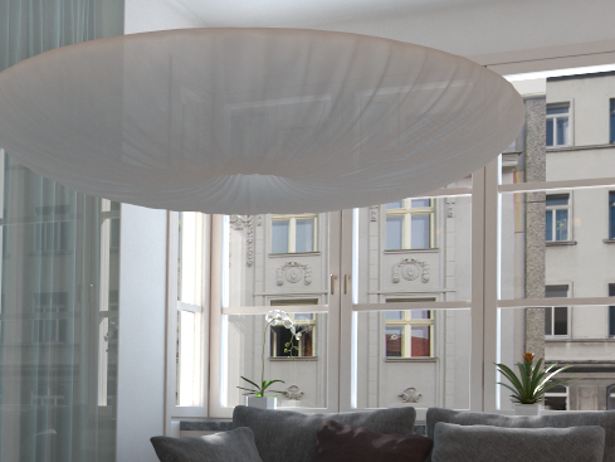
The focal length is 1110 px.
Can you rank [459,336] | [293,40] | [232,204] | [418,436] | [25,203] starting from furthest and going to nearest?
1. [459,336]
2. [418,436]
3. [25,203]
4. [232,204]
5. [293,40]

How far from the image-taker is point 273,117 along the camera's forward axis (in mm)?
2551

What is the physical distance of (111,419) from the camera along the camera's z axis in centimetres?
461

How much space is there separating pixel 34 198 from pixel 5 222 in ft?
0.72

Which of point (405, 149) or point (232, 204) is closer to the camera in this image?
point (405, 149)

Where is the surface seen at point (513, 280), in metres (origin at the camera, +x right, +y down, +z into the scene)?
(11.00, 2.69, 60.61)

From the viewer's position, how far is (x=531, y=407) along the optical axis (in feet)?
15.8

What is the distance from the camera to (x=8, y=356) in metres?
3.92

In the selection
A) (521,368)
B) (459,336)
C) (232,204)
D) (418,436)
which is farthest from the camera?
(459,336)

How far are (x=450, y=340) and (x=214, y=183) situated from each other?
59352 mm

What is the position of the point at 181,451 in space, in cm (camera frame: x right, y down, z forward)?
(-51, 89, 441)

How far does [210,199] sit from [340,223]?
2.28m

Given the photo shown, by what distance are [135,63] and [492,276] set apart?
120 inches

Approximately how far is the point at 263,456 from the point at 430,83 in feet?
8.14

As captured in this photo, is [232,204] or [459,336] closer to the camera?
[232,204]

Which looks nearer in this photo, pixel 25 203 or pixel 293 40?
pixel 293 40

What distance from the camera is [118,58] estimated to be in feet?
8.07

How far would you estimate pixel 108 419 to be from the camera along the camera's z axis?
4.59 metres

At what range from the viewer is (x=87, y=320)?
448 cm

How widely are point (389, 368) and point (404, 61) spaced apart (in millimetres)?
61048

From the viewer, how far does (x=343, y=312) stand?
539cm

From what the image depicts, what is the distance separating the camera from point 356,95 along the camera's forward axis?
2.52 meters

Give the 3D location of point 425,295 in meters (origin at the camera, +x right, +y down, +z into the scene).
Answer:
(6.57, 3.62, 62.68)
